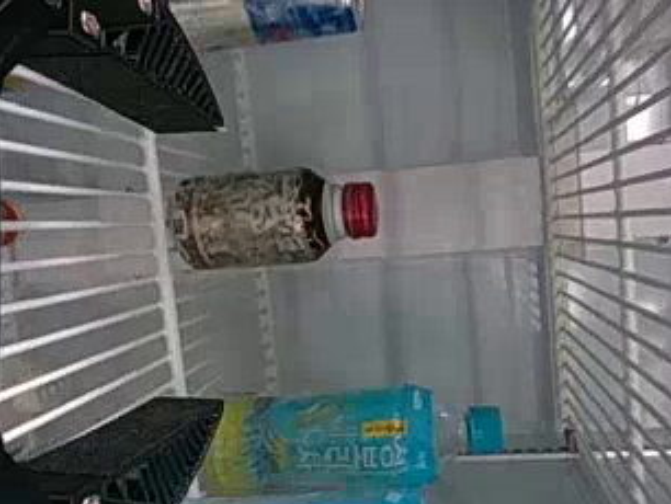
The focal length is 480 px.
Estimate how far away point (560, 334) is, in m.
0.435
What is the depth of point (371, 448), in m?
0.304
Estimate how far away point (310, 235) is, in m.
0.301
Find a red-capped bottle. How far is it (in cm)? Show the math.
Location: (248, 220)
Endpoints: (170, 226), (376, 209)
Size in pixels = √((376 - 170)² + (226 - 209)²) = 207 px
Physical size ≈ 13.2 cm
Distance from the camera = focal length × physical size / size in pixels = 480 × 13.2 / 207 = 30.6 cm
